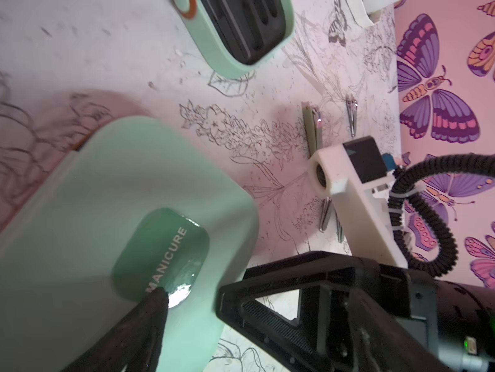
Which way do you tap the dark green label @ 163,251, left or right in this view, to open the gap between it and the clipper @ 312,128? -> Left.
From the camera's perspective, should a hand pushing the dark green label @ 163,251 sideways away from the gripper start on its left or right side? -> Right.
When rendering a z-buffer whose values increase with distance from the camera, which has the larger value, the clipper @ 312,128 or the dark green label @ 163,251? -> The clipper.
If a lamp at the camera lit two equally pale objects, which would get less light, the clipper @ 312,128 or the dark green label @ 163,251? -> The clipper.
